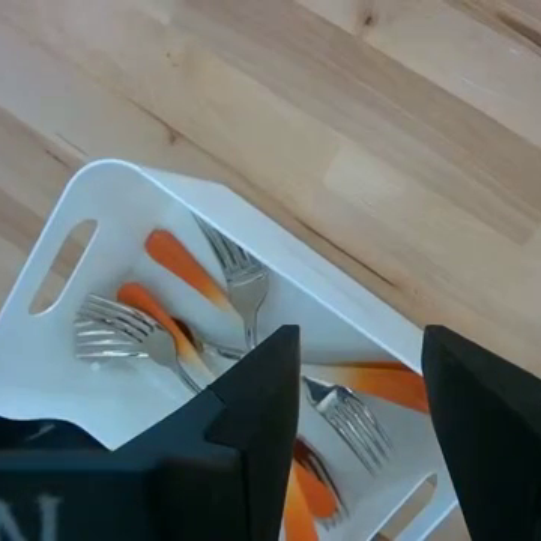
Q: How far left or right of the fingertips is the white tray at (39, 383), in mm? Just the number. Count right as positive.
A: -155
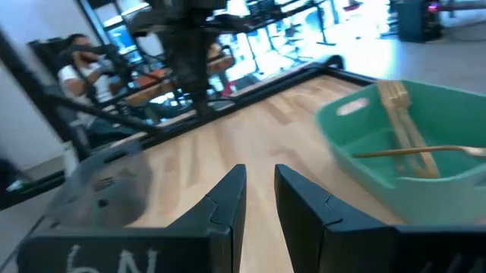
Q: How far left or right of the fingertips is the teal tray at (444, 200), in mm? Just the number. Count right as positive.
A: 153
